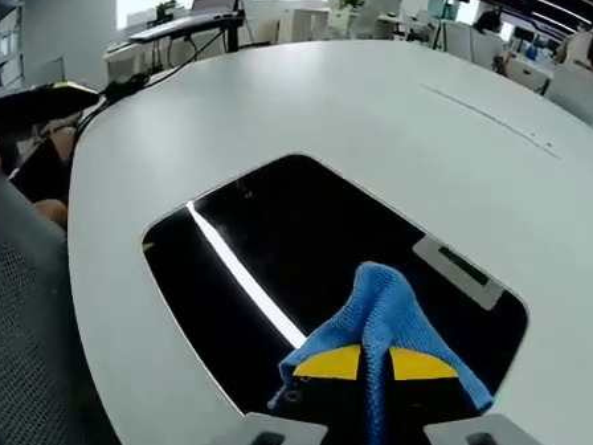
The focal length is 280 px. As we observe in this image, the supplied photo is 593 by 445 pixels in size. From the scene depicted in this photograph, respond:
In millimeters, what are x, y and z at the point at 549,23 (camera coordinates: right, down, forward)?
(4577, -4074, 2585)

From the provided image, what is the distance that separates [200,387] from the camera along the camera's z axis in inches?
4.62

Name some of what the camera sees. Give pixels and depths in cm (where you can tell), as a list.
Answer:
- blue cleaning cloth [375, 309]: 11.7 cm
- mirror [303, 248]

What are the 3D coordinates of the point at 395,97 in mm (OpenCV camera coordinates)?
(146, -198, 385)

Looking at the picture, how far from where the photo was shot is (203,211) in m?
0.200

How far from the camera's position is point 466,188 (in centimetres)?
22.0

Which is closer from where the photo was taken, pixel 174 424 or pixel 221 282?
pixel 174 424

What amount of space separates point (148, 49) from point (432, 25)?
12.178 feet

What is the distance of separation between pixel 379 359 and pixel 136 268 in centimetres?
16.3

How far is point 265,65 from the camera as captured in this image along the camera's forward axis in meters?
0.518

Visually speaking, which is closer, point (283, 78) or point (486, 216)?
point (486, 216)

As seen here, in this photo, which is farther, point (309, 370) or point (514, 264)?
point (514, 264)

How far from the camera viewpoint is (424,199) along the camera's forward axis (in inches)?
8.20

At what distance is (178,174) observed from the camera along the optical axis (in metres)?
0.241

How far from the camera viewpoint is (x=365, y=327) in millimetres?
111

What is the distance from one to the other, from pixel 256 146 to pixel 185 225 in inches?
4.59

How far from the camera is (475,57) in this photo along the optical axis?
1.521 meters

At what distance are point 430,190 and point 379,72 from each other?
0.407 meters
